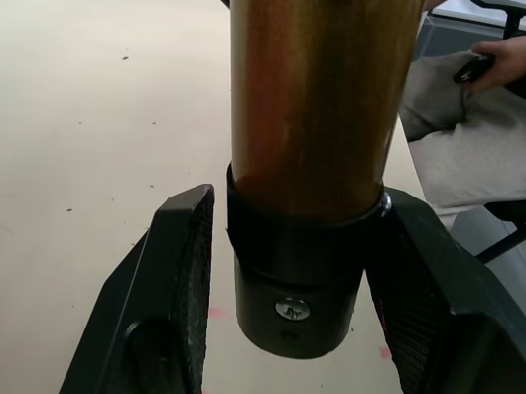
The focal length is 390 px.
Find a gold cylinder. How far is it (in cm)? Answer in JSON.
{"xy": [338, 57], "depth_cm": 5.6}
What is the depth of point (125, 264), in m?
0.07
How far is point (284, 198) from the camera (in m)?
0.07
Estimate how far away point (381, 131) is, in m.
0.07
